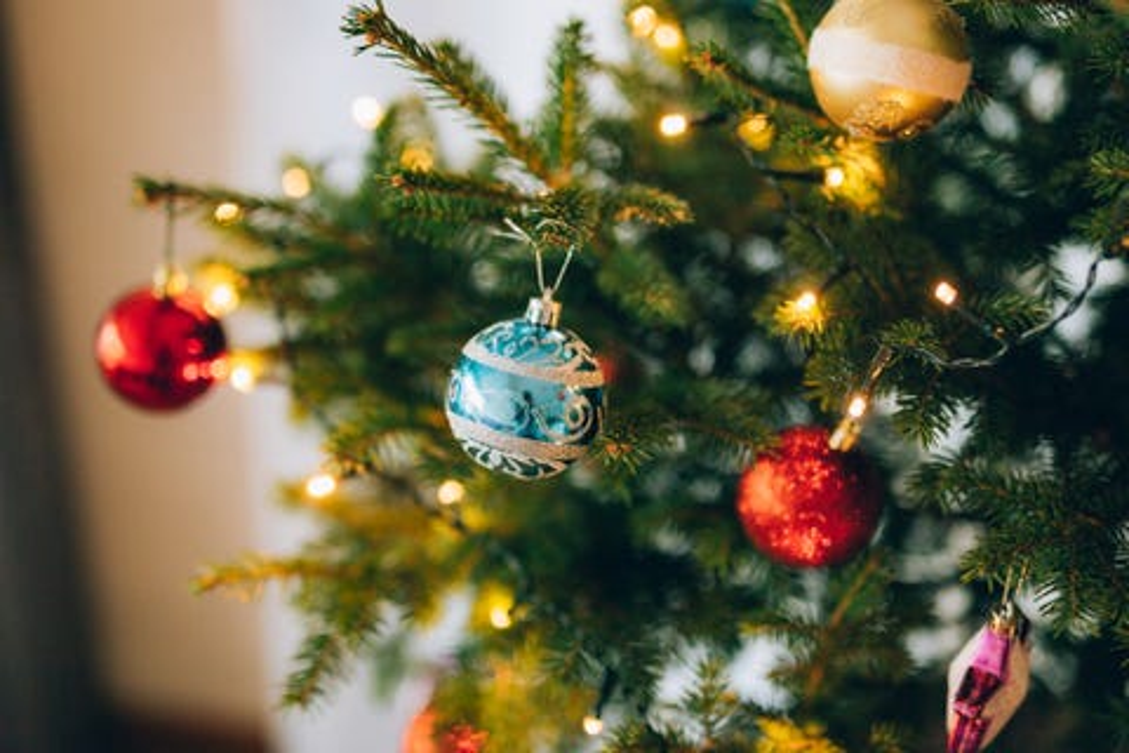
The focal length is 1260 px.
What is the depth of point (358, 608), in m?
0.599
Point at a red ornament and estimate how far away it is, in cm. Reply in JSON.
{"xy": [810, 500], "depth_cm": 51.5}
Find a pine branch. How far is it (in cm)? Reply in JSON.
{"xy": [568, 102], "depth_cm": 53.7}
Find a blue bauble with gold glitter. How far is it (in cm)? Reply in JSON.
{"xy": [525, 396], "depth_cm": 47.3}
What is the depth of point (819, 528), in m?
0.518
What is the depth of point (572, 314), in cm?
61.2
